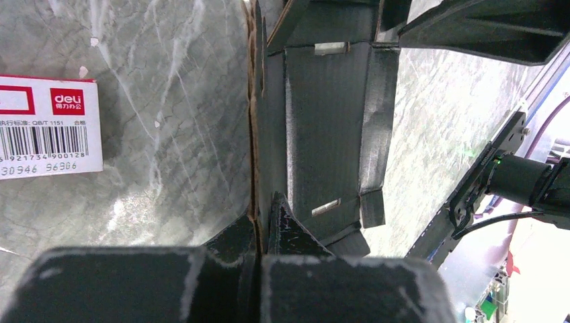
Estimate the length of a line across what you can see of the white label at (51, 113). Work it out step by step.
Physical size ≈ 3.7 cm
Opposite edges: (51, 79), (51, 174)
Size in the image = 174 - 79 = 95 px
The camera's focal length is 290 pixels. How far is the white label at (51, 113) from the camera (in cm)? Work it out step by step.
Distance from the camera = focal length · physical size / size in the image = 290 · 3.7 / 95 = 11.3 cm
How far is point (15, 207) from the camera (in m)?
0.123
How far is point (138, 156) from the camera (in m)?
0.145
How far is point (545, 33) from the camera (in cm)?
14.7
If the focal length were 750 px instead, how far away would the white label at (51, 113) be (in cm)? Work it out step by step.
Distance from the camera = focal length · physical size / size in the image = 750 · 3.7 / 95 = 29.2 cm
